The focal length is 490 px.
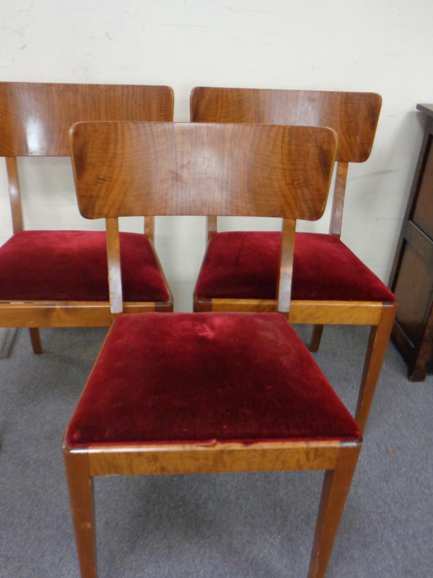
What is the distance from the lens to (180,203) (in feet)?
3.40

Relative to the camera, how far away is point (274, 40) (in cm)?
148

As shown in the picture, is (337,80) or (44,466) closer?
(44,466)

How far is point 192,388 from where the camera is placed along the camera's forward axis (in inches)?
32.2

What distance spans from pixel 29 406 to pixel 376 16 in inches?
60.8

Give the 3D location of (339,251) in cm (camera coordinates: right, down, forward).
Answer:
(33, -10, 134)

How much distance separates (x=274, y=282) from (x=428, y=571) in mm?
694

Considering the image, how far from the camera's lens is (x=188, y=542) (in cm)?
107

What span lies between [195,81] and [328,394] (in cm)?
109

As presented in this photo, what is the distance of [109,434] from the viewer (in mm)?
741

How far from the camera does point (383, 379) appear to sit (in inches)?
64.0

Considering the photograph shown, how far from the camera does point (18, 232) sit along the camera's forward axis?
4.48 feet

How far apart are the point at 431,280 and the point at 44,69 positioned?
1324 millimetres

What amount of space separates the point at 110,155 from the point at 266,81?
0.78 m

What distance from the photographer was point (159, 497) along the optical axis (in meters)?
1.17

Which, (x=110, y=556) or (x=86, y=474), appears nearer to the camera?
(x=86, y=474)

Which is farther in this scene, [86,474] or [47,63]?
[47,63]

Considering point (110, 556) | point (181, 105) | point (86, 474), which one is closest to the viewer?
point (86, 474)

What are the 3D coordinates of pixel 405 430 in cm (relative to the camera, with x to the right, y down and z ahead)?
(54, 40, 142)

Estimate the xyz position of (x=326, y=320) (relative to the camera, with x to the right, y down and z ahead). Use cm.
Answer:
(26, 7, 118)

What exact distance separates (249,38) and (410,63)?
52 centimetres

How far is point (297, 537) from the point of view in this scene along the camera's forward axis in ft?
3.60

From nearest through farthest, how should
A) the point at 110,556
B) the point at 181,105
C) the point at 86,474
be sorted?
the point at 86,474 < the point at 110,556 < the point at 181,105
